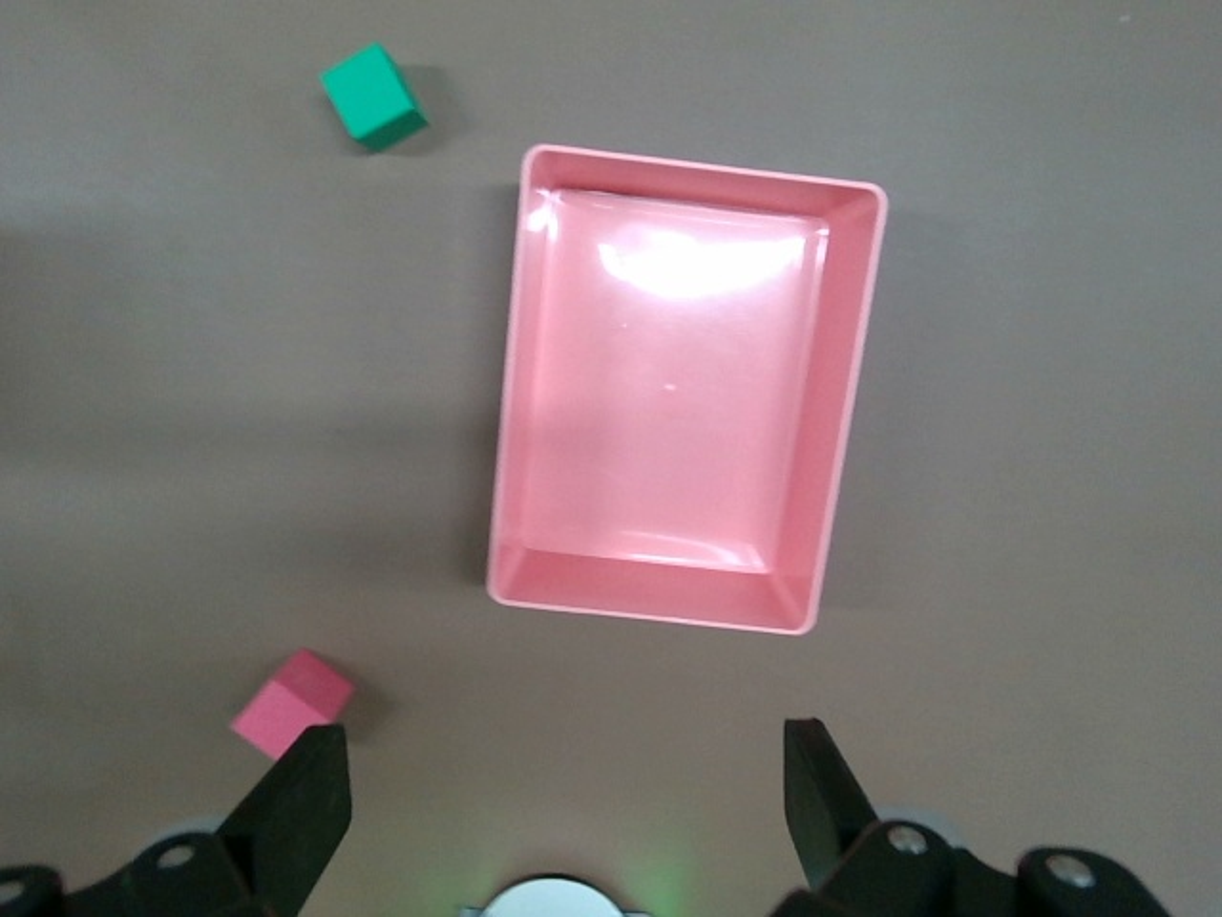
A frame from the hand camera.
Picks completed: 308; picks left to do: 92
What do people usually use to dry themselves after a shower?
A towel
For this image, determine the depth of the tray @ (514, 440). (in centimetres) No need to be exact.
It's about 58 cm away.
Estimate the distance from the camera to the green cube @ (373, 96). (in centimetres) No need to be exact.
About 52 cm from the camera.
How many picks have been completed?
308 picks
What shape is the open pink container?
It is a rectangle with rounded corners.
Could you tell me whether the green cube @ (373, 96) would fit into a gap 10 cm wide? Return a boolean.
true
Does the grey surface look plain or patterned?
Plain, with no pattern
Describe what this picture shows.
An empty pink tray, a green cube and a pink cube sit on a grey surface, with two black gripper fingers at the bottom edge.
